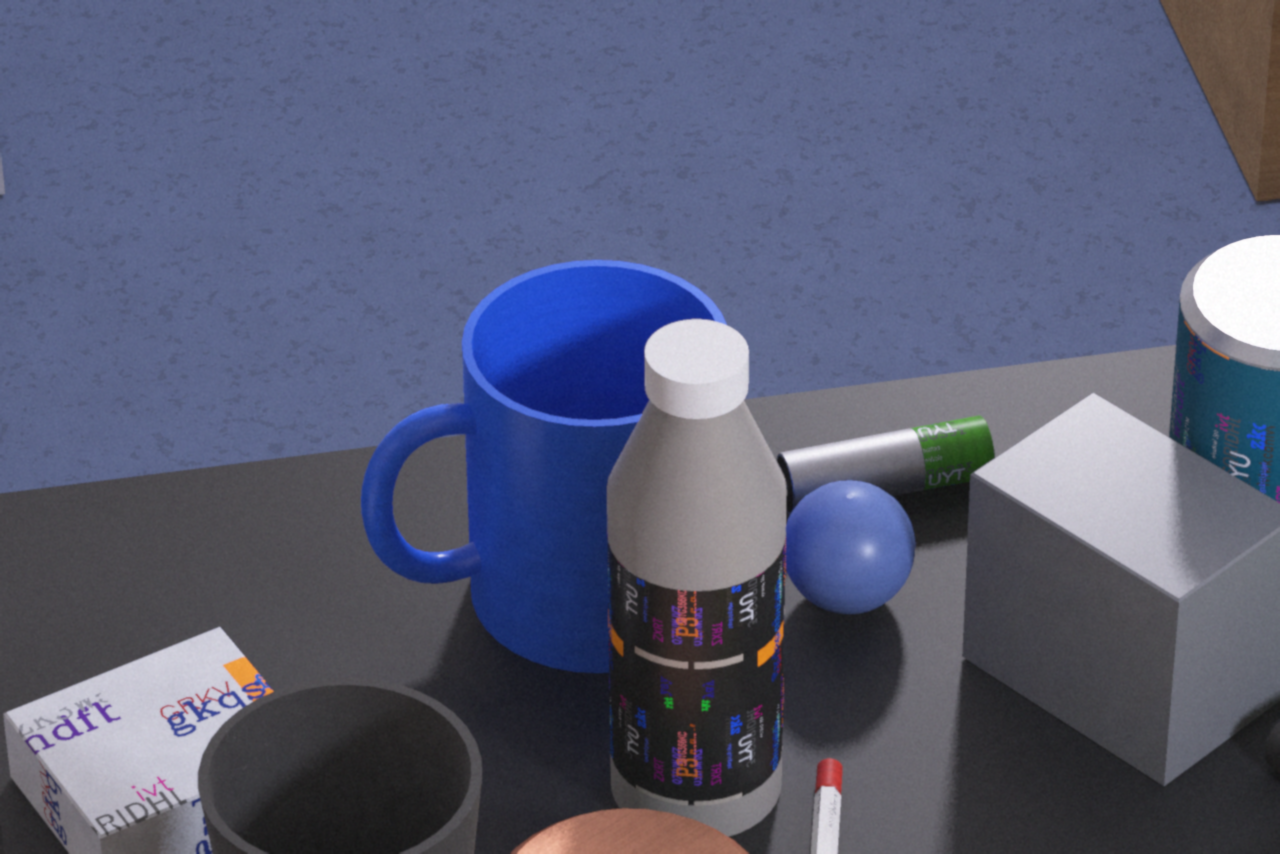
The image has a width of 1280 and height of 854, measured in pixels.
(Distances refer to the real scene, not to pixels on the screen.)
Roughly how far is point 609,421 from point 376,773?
154 millimetres

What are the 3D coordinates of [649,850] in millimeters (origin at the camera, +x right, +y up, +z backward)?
(3, -126, -1500)

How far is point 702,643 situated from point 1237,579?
16.9 centimetres

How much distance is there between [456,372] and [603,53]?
361mm

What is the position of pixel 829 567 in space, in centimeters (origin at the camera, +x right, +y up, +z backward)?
(6.0, -4.5, -160.8)

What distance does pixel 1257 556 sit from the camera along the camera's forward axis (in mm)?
1545

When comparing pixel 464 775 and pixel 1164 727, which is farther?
pixel 1164 727

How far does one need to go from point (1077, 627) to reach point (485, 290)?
1.724 meters

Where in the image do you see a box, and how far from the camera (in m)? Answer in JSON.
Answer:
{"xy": [1125, 587], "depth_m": 1.538}

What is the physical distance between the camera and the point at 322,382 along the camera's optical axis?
10.478 feet

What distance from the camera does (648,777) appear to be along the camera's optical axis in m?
1.543

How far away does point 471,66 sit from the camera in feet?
11.350

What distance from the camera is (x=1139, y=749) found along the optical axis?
1571mm

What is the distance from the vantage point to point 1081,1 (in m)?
3.515

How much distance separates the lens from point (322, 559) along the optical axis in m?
1.657

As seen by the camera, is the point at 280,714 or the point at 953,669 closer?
the point at 280,714

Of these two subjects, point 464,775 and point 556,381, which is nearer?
point 464,775

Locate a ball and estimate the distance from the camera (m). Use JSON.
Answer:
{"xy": [849, 547], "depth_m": 1.606}

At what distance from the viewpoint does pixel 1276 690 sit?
1595 mm
